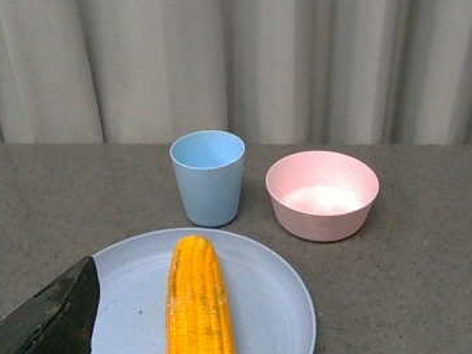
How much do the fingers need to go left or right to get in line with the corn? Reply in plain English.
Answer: For the fingers to line up with the corn, the hand should shift 5.4 cm left.
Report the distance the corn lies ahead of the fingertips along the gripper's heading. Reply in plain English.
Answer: Depth-wise, along the approach, the corn lies in front of the fingers by 19.8 cm.
